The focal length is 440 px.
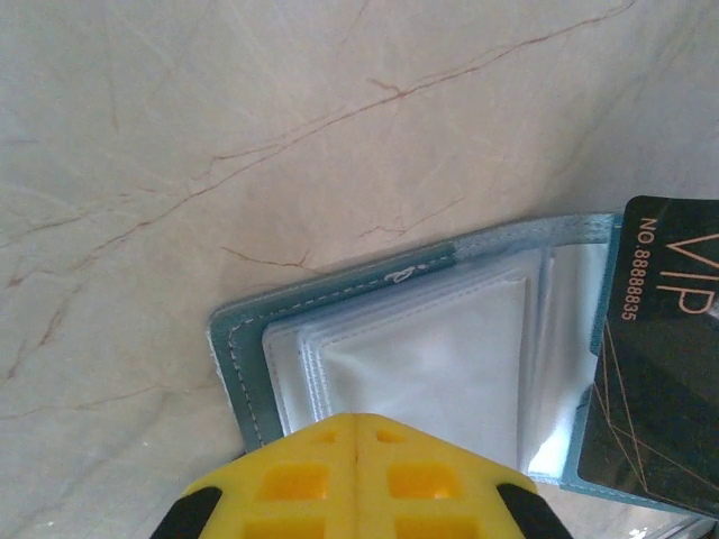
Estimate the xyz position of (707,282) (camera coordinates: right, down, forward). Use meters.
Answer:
(0.077, 0.002, 0.095)

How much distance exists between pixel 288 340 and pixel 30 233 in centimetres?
4.9

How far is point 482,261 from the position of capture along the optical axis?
0.348 ft

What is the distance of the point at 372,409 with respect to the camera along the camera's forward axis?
0.101 metres

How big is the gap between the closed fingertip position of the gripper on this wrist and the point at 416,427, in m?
0.022

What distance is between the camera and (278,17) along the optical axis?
0.237 feet

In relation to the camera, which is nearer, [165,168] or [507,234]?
[165,168]

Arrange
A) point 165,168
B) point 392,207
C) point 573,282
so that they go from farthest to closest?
point 573,282
point 392,207
point 165,168

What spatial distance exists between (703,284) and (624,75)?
0.052 metres

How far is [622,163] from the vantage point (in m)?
0.118

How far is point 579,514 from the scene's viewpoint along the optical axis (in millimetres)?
202

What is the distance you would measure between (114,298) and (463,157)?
0.251 ft

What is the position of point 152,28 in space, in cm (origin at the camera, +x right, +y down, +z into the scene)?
(-3.1, -3.7, 6.6)

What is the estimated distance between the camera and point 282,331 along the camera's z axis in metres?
0.091

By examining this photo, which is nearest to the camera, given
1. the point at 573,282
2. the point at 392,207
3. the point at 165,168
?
the point at 165,168

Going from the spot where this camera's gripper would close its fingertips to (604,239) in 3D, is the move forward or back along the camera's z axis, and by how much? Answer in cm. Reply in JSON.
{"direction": "forward", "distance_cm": 1.9}

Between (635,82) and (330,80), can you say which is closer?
(330,80)

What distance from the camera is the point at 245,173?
81 millimetres

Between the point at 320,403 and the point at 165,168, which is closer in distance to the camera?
the point at 165,168

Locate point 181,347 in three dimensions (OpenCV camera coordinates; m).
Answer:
(-0.035, 0.016, 0.090)

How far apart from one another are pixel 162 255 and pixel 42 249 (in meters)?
0.019

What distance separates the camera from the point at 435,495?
0.237ft

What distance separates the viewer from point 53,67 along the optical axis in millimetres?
64

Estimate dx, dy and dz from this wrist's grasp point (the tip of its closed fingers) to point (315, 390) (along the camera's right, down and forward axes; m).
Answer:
(-0.009, -0.009, 0.003)

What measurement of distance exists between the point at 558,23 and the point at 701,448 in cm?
10.9

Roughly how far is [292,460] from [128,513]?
5.9cm

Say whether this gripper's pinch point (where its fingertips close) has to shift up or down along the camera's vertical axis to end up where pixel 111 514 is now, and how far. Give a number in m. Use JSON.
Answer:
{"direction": "down", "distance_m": 0.021}
